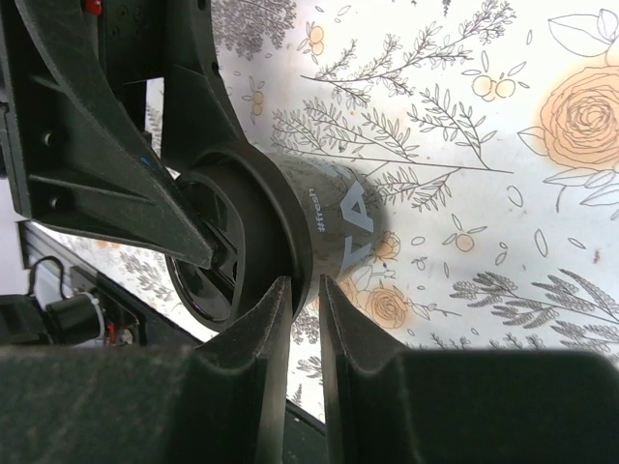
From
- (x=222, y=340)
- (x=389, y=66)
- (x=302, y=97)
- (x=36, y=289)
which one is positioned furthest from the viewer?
(x=36, y=289)

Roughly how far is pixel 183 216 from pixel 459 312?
15.2 centimetres

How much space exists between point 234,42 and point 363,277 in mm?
190

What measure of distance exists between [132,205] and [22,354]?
0.140m

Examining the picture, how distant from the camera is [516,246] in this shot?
0.183 meters

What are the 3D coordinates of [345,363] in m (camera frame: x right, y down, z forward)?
(0.006, 0.022, 0.066)

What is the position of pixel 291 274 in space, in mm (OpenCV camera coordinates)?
(-7, 14, 144)

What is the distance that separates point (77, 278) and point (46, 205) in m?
0.448

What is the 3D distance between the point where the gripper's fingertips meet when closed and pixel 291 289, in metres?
0.007

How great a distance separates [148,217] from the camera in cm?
16.2

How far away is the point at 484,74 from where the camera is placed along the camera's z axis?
0.581ft

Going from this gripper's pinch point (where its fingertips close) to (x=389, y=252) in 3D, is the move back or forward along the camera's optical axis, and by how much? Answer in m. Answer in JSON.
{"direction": "forward", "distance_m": 0.078}

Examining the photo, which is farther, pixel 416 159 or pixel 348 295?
pixel 348 295

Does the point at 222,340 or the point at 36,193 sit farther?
the point at 36,193

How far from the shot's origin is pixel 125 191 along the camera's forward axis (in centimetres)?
15.7

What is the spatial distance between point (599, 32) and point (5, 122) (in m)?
0.231

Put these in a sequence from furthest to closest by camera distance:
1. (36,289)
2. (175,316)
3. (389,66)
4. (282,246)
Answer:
(36,289) → (175,316) → (389,66) → (282,246)

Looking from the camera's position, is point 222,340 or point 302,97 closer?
point 222,340

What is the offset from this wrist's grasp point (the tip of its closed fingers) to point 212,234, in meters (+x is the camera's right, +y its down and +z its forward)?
(-0.040, -0.020, 0.013)

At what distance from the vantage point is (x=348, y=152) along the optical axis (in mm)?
231

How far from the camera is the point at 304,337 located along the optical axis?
286 mm

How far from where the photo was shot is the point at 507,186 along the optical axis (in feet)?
0.592

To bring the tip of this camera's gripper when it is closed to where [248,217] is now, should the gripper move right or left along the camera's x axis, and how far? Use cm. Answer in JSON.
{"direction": "left", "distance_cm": 2.1}

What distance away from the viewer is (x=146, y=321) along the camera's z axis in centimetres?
44.8

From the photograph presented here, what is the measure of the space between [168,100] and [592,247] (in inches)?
8.66

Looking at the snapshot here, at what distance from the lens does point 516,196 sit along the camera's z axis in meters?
0.179

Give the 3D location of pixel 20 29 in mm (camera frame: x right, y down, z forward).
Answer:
(-96, -69, 126)
